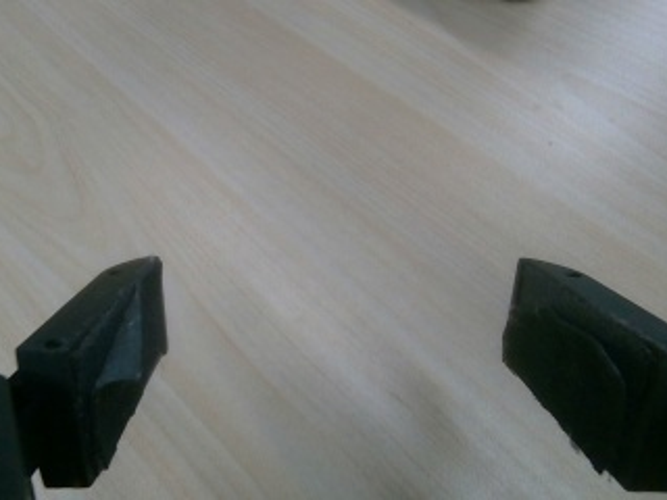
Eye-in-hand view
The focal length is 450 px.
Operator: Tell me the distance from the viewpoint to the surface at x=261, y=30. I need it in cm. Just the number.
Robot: 21.0
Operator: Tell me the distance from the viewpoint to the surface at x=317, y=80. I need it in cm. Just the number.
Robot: 19.6
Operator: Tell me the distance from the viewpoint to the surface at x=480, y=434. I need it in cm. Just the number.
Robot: 12.8
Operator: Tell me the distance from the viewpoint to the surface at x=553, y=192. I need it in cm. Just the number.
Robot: 17.4
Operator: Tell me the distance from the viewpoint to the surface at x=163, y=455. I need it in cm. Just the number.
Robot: 11.7
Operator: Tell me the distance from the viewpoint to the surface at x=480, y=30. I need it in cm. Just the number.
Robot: 22.1
